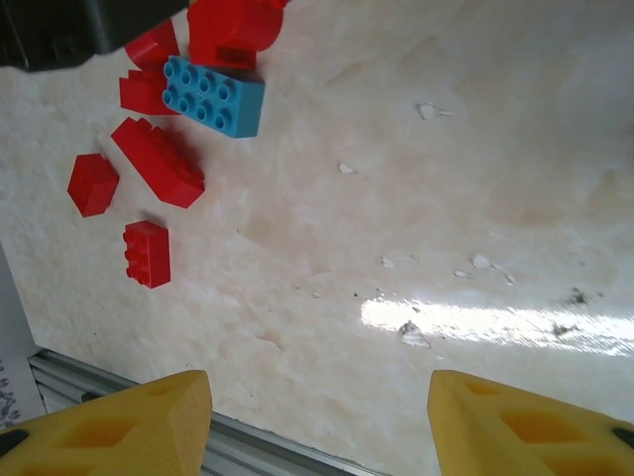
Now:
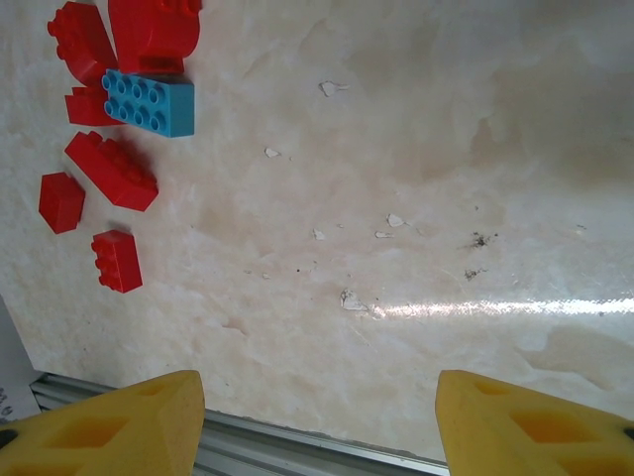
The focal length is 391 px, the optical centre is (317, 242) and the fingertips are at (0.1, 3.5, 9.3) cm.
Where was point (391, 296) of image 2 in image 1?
[461, 337]
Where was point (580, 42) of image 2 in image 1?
out of view
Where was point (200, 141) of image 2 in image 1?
[262, 144]
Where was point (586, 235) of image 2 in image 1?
out of view
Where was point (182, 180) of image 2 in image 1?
[235, 182]
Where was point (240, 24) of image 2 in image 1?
[332, 26]
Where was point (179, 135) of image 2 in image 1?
[243, 136]
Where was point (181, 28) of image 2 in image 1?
[263, 20]
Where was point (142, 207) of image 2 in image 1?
[185, 204]
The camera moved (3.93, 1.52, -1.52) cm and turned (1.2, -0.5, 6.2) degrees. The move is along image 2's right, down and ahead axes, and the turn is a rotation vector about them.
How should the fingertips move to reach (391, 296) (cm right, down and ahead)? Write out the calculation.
Match in image 1: (461, 337)
Lens distortion: small
Corrected for the turn = (461, 337) rotated by (-1.2, 0.5, -6.2) degrees = (476, 330)
Parallax in x = 476 - 391 = 85 px
Pixels from centre = 476 - 317 = 159 px
Depth = (focal length * move right - pixels from centre * move ahead) / parallax = (391 * 3.93 - 159 * (-1.52)) / 85 = (1536.63 - (-241.68)) / 85 = 1778.31 / 85 = 20.9 cm
Right of the camera = (x - centre x) * depth / focal length = (391 - 317) * 20.9 / 391 = 4.0 cm
Down from the camera = (y - centre y) * depth / focal length = (296 - 242) * 20.9 / 391 = 2.9 cm
From the fingertips = (right, down, depth) - fingertips = (4.0, 2.9, 20.9) - (0.1, 3.5, 9.3) = (3.9, -0.6, 11.6) cm
Would closing now pinch that exact spot? no
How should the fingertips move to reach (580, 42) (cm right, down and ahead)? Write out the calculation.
Match in image 1: out of view, so can't triangulate
Depth ≈ 13.4 cm
Right of the camera ≈ 9.1 cm
Down from the camera ≈ -7.0 cm
From the fingertips = (right, down, depth) - fingertips = (9.1, -7.0, 13.4) - (0.1, 3.5, 9.3) = (9.0, -10.5, 4.1) cm
Would closing now pinch that exact spot? no
